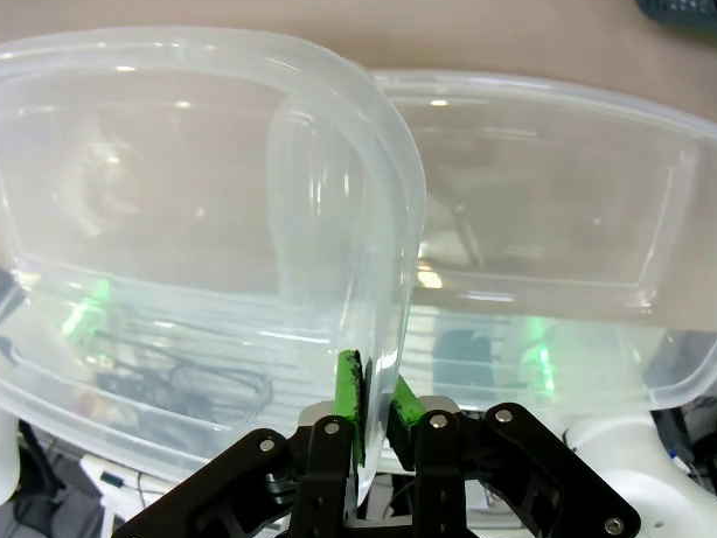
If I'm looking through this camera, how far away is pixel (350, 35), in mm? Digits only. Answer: 253
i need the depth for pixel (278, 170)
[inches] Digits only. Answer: 11.6
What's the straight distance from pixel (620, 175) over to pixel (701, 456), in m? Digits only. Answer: 2.238
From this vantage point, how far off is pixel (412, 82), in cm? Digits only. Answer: 26.5
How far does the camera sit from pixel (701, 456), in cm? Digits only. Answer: 150.3
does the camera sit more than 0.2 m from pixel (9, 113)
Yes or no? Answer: yes
